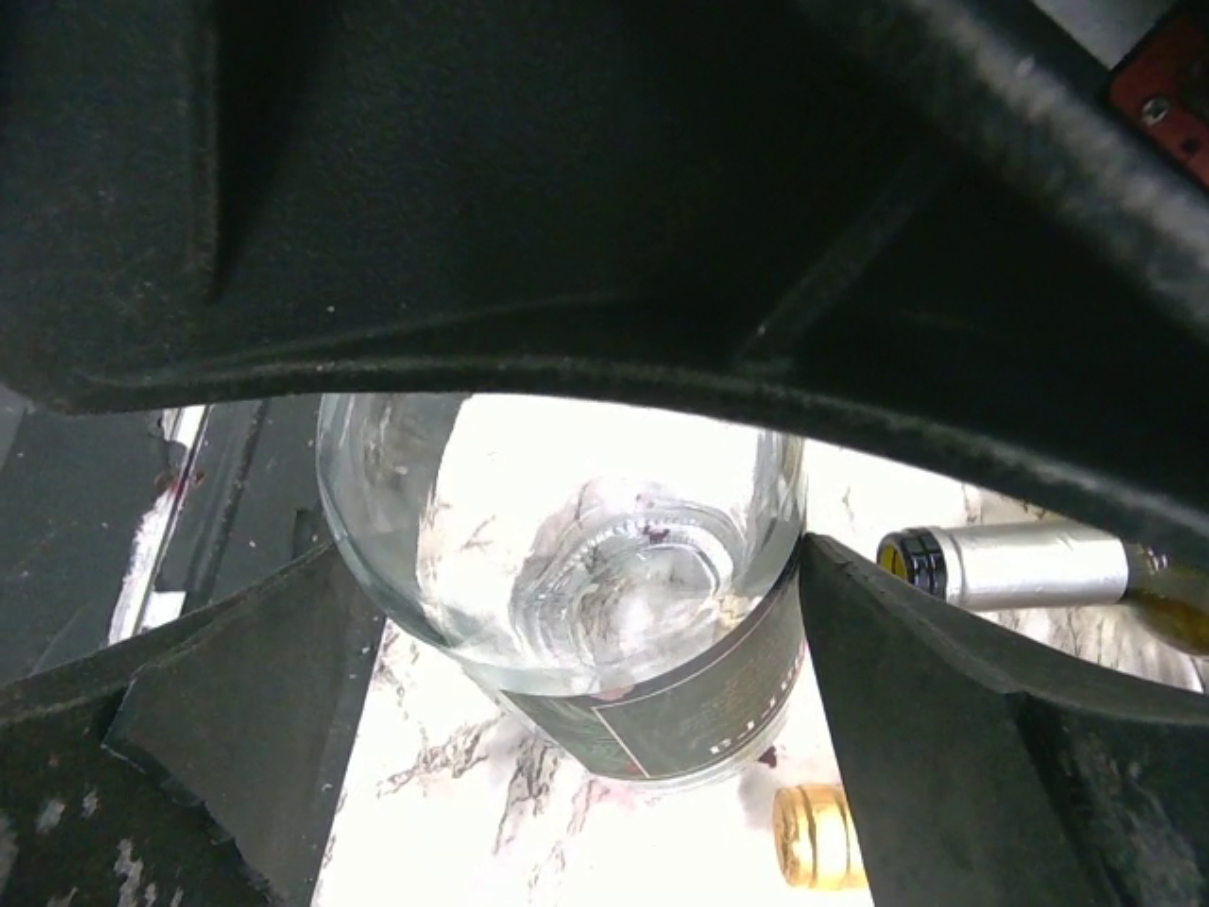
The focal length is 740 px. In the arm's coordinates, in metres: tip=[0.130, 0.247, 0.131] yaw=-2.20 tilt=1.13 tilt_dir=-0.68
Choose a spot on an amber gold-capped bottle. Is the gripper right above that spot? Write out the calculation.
Amber gold-capped bottle: at (813, 821)
Where the gripper would land: (581, 556)
Gap right in the picture ≈ 0.070 m
Gap up in the picture ≈ -0.068 m
Picture right, in the arm's axes = (cos(yaw), sin(yaw)) = (cos(-2.20), sin(-2.20)) = (-0.589, -0.808)
Picture up, in the arm's axes = (-sin(yaw), cos(yaw)) = (0.808, -0.589)
Move = gap right × picture right + gap up × picture up = 0.070 × (-0.589, -0.808) + (-0.068) × (0.808, -0.589) = (-0.096, -0.017) m
Goal = tip + move = (0.130, 0.247) + (-0.096, -0.017) = (0.034, 0.230) m
Distance to move = √((-0.096)² + (-0.017)²) = 0.097 m
Lined up (within 0.02 m)? 0.097 ≥ 0.02, so no
